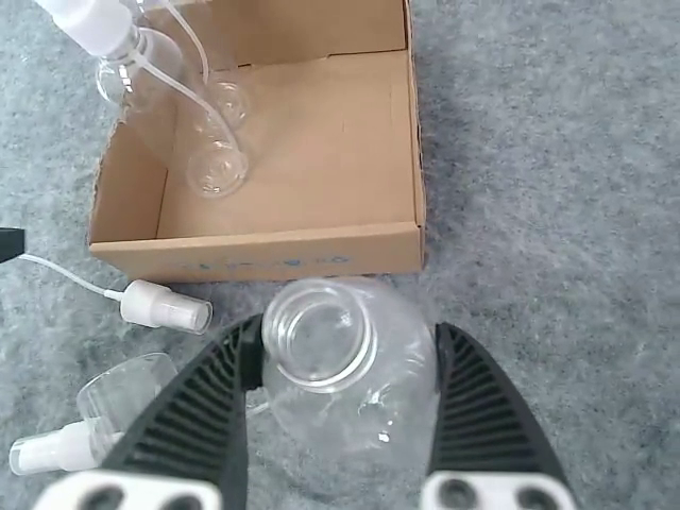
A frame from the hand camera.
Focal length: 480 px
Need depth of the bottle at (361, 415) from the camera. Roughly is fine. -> The bottle at (361, 415) sits about 12cm away.
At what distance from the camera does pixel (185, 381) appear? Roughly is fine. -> 10cm, roughly.
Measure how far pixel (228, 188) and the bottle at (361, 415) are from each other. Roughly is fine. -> ~28cm
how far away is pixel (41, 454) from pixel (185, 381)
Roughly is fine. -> Best guess: 23cm.
